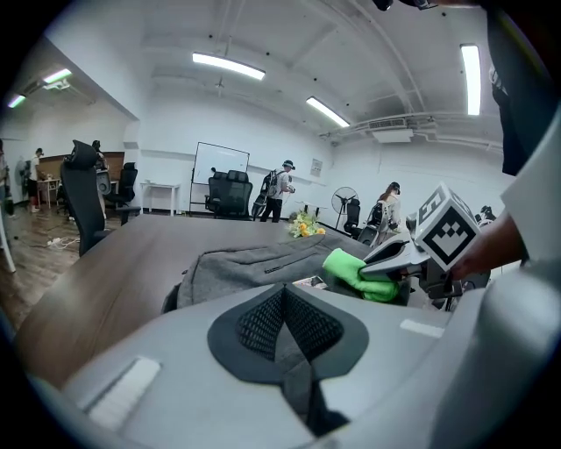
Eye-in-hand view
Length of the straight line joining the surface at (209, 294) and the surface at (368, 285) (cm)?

26.6cm

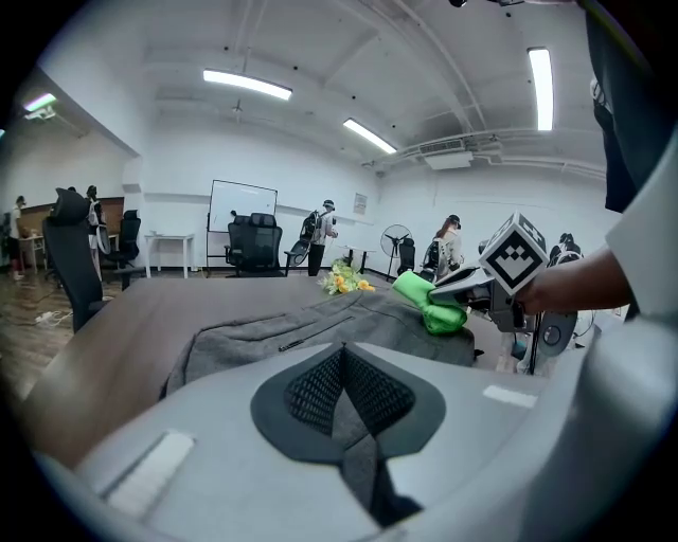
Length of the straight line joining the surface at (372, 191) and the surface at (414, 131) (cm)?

204.1cm

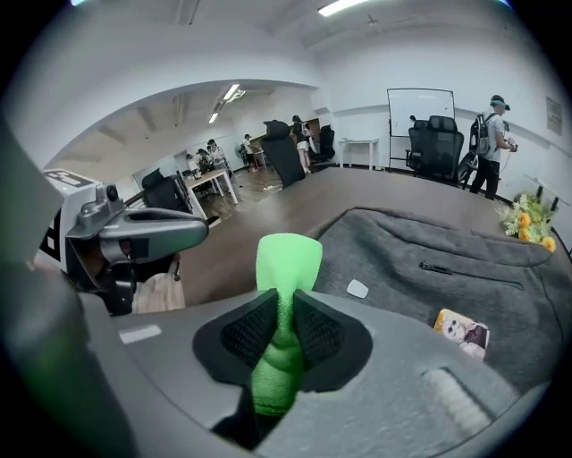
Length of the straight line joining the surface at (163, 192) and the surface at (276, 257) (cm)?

188.5cm

